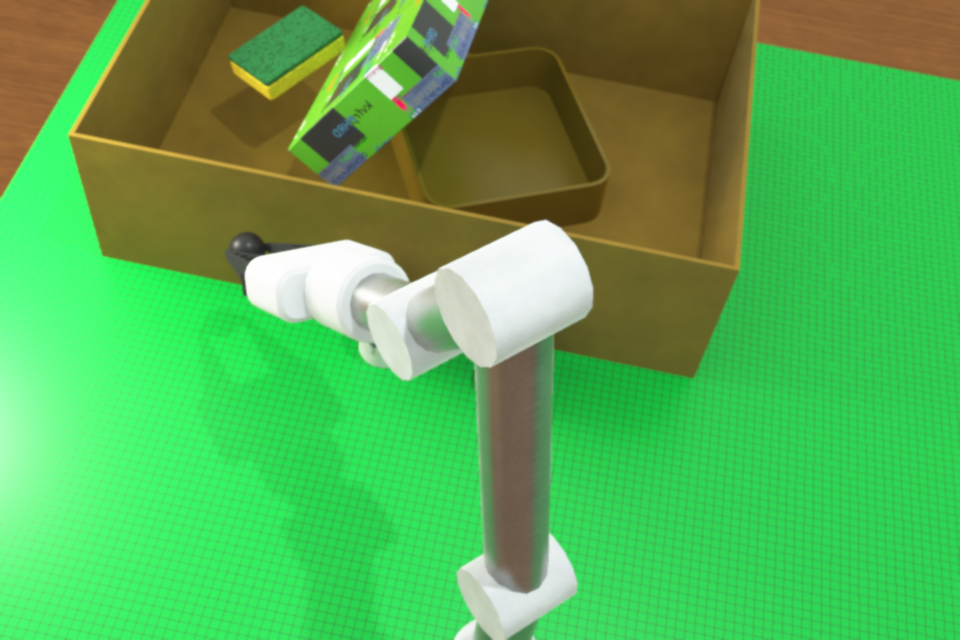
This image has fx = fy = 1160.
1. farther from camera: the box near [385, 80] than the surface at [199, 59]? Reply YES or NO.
NO
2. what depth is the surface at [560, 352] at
1.14 m
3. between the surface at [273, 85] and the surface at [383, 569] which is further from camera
the surface at [273, 85]
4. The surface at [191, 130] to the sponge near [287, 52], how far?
0.16 m
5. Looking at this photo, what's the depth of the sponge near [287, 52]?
1.18 m
